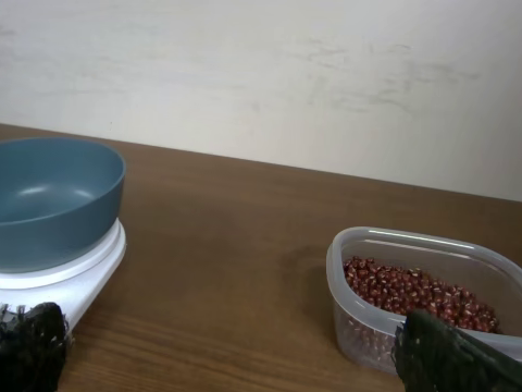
would moving the gripper left put more distance between it and the bowl @ (15,200)? Answer yes or no.
=> no
Would moving the gripper ahead by 45 centimetres leave its fingertips short of the bowl @ (15,200)? Answer yes or no.
=> no
